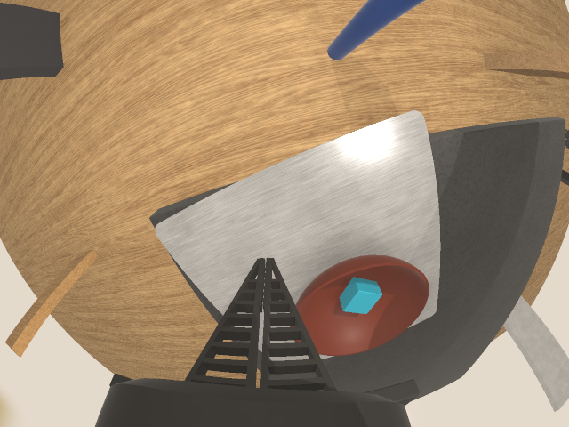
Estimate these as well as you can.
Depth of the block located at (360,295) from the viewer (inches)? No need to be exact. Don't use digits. Nine inches.
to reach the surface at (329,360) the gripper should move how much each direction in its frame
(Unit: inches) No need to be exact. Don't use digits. Four inches to the right, thirteen inches down and four inches forward.
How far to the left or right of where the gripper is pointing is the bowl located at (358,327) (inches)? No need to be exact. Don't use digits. Five inches to the right.
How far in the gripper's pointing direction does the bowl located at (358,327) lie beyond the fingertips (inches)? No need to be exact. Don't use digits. Three inches.
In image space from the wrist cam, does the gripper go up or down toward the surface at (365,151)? Up.
